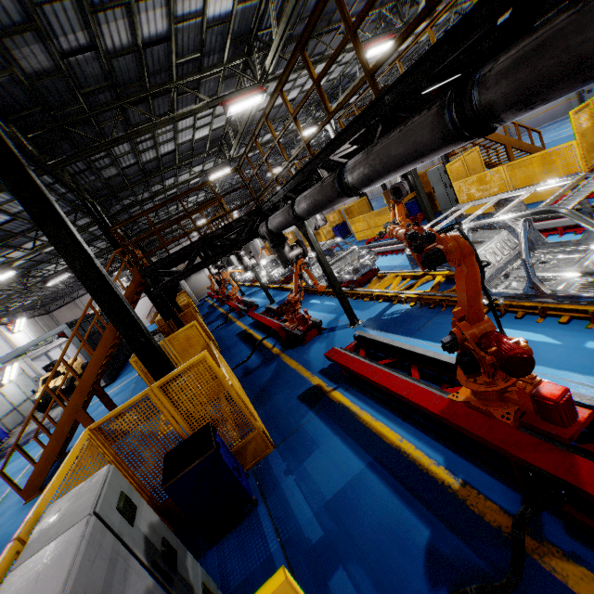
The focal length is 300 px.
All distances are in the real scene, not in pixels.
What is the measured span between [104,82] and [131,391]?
1253 cm

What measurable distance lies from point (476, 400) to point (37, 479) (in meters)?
12.1

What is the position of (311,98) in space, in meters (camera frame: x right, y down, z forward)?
(0.91, -12.59, 18.88)

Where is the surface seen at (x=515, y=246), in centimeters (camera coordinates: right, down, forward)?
(454, -105, 617)

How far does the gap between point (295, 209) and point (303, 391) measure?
395 centimetres

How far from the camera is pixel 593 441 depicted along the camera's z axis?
3049 mm

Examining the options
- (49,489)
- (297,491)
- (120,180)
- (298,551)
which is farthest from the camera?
(120,180)

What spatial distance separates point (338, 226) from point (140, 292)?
15.3 metres

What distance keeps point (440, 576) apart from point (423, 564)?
0.17 metres

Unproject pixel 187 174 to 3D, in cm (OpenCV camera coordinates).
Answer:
(-729, -822, 1986)

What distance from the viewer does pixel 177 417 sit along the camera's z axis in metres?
4.77

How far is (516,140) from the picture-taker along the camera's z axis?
1373cm

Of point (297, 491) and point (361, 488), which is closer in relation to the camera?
point (361, 488)

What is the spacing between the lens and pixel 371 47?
1216 centimetres

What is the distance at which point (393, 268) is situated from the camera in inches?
435

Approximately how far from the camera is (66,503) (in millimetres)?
2713

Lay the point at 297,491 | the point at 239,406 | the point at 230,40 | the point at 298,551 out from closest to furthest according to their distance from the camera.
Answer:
the point at 298,551
the point at 297,491
the point at 239,406
the point at 230,40

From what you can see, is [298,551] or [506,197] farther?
[506,197]

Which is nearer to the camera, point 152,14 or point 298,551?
point 298,551

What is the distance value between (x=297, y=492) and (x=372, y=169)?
180 inches

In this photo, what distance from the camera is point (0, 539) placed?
763 centimetres

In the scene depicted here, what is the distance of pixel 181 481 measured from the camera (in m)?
4.01

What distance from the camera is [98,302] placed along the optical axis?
603cm
